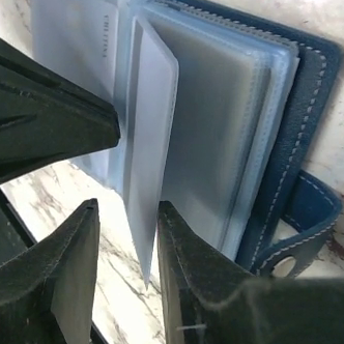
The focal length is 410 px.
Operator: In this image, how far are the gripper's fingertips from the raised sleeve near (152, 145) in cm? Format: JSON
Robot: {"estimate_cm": 2.5}
